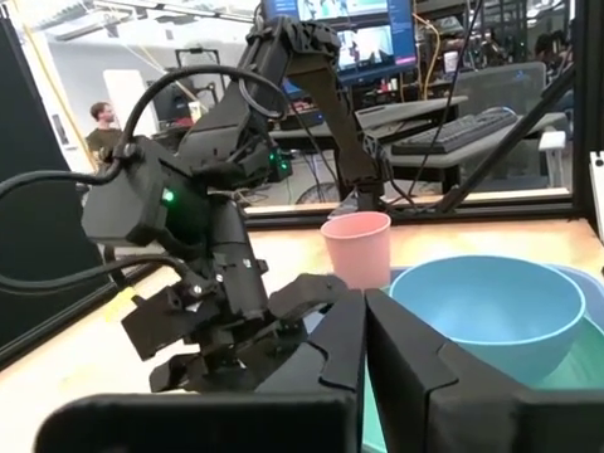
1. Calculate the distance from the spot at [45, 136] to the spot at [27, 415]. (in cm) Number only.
259.7
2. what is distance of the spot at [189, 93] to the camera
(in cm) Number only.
491.0
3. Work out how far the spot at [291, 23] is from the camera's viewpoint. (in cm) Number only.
45.8
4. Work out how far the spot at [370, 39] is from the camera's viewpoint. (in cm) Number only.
149.9
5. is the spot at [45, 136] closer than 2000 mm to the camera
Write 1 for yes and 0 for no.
0
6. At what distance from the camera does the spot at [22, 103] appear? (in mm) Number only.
2436
